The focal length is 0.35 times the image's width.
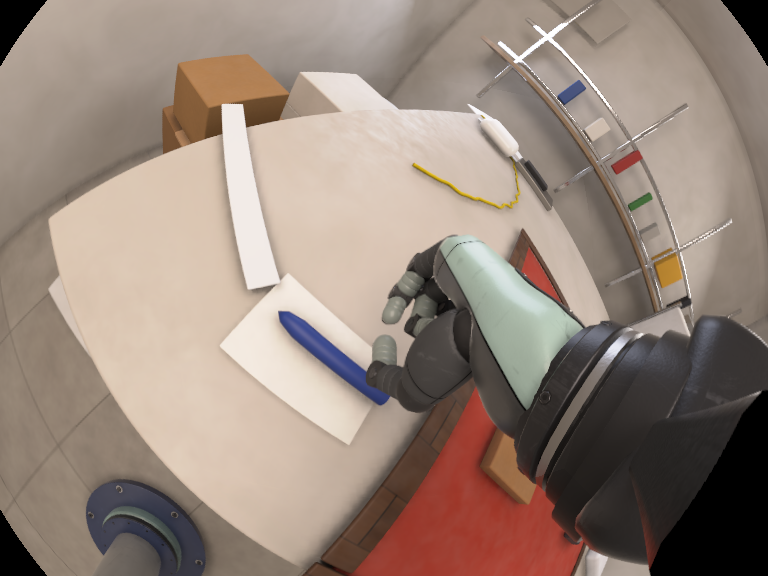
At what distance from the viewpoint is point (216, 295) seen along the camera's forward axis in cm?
25.0

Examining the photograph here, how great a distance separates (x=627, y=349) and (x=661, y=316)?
2.222 metres

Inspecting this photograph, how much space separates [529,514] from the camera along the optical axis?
359 millimetres

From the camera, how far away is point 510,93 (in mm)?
1538

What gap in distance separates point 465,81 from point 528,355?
7.986ft

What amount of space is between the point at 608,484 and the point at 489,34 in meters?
2.518

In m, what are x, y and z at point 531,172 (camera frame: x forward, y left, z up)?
(1.150, -0.765, 0.599)

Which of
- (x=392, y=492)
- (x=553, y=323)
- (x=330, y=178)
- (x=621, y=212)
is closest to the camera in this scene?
(x=553, y=323)

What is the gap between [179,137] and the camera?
1.682 ft

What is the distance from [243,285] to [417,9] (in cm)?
209.2

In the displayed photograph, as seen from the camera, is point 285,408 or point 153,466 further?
point 153,466

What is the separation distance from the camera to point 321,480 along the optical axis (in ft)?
0.769

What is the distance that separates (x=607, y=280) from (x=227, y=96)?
279.4 cm

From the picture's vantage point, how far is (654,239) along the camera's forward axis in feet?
4.494

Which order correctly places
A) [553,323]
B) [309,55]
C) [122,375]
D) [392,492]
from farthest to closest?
1. [309,55]
2. [392,492]
3. [122,375]
4. [553,323]

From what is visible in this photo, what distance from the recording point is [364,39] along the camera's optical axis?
1.197m

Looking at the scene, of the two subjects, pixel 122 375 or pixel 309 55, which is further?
pixel 309 55

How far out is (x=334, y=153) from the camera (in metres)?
0.434

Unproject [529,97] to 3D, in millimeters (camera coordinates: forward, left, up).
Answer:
(1472, -1120, 1466)

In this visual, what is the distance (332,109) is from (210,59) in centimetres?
54.4

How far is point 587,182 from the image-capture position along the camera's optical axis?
1.565 metres

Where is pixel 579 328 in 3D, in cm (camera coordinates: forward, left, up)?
(7.1, -6.4, -1.3)

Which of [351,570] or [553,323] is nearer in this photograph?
[553,323]
